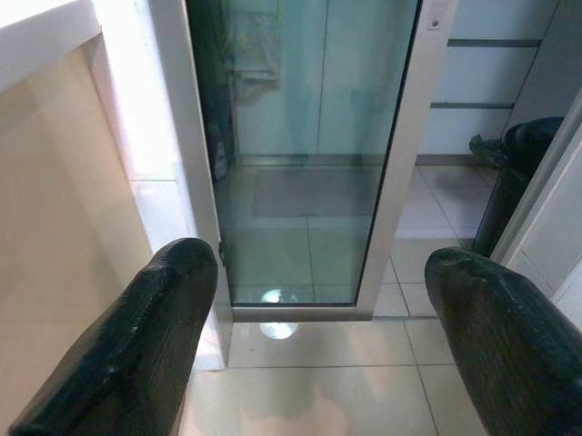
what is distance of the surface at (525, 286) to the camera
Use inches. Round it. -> Somewhere near 3 in.
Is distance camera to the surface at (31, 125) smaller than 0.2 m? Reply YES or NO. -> NO
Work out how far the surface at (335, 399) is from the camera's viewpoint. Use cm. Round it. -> About 81 cm.
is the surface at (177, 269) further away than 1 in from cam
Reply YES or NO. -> YES
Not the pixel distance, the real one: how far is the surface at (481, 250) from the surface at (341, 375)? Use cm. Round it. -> Around 55 cm, point to point.
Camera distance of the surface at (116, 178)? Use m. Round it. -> 0.44 m from the camera.
